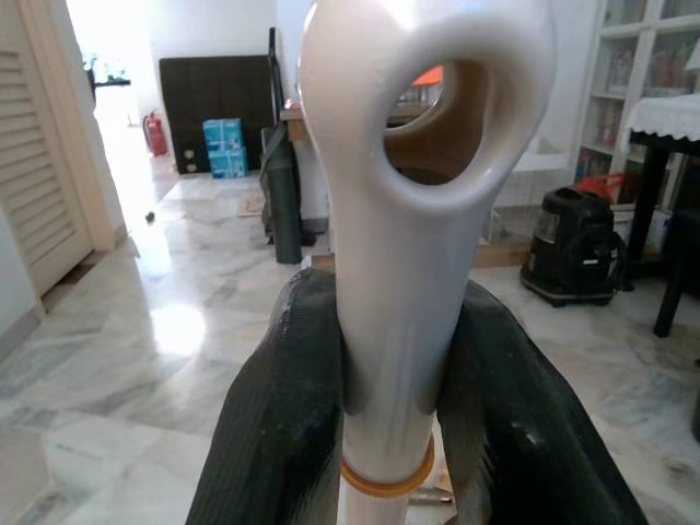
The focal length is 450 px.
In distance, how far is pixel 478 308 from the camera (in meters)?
0.081

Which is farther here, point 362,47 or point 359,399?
point 359,399

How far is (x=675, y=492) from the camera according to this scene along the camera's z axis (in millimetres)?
979

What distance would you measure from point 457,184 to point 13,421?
1.541 m

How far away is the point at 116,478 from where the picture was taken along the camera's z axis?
1033 mm

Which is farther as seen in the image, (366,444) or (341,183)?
(366,444)

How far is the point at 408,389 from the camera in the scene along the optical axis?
78 mm

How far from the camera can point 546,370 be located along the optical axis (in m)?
0.070

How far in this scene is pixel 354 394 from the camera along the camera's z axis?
82 millimetres

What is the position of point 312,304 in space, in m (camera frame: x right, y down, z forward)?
(-0.007, 0.007, 0.075)

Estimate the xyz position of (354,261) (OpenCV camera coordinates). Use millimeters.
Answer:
(0, 0, 64)

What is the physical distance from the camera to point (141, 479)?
1.029 metres

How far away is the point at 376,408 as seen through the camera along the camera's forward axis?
82 millimetres

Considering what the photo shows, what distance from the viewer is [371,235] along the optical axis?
0.198 ft

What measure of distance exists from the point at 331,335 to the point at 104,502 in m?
1.189

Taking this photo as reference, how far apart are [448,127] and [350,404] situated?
0.173ft

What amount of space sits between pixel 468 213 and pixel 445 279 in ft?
0.034

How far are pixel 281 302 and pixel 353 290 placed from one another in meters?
0.019

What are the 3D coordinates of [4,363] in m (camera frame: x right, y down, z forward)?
(-1.139, 0.326, 1.429)

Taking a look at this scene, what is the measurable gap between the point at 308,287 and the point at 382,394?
0.076ft
